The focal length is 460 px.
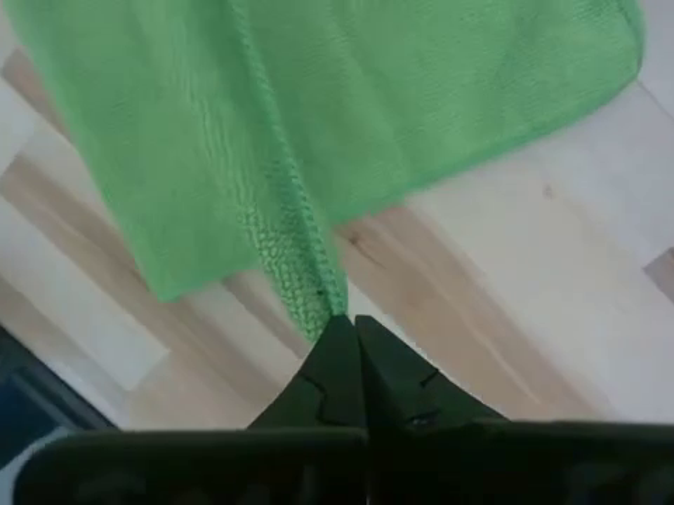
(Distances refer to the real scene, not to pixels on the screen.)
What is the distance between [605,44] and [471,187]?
69 mm

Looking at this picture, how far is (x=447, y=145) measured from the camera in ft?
0.609

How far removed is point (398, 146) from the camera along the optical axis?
186 mm

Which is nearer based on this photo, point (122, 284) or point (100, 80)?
point (100, 80)

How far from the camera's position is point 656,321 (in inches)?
7.94

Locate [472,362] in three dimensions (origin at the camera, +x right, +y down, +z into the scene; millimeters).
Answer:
(60, 49, 210)

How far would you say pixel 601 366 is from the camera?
208 mm

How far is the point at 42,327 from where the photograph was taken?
8.44 inches

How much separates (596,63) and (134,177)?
188mm

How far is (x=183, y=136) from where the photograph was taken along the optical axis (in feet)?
0.615

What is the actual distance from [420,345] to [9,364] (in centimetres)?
20.2

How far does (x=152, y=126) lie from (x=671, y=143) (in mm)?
207

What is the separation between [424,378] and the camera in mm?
75

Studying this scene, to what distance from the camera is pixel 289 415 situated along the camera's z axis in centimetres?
6.1

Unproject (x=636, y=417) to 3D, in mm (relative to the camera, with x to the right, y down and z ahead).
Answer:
(134, 74, 212)

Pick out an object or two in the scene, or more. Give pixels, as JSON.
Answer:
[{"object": "towel", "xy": [318, 291]}]

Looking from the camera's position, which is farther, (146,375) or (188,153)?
(146,375)
